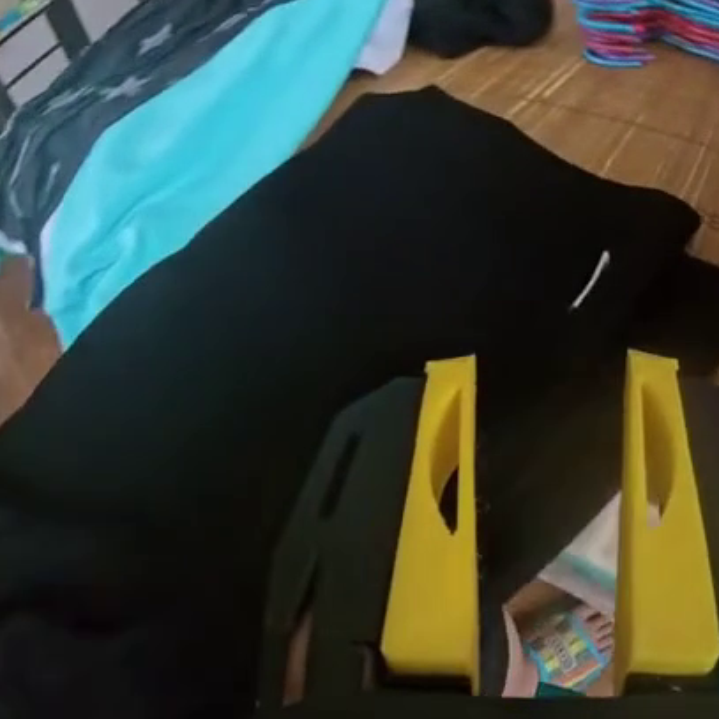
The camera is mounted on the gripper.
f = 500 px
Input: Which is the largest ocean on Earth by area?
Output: The Pacific Ocean
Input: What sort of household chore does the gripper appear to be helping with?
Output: Handling or sorting laundry
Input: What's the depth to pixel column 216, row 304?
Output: 36.3 cm
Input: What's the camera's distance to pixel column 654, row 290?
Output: 24.9 cm
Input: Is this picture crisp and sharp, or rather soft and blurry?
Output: Rather soft and blurry
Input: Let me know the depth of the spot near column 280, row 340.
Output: 32.6 cm
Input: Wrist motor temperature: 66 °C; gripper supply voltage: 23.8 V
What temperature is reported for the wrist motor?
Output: 66 °C
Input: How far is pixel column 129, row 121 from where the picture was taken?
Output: 49.4 cm
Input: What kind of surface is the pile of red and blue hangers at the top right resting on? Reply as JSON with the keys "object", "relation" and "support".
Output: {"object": "hangers", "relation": "on", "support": "brown wooden-looking surface"}
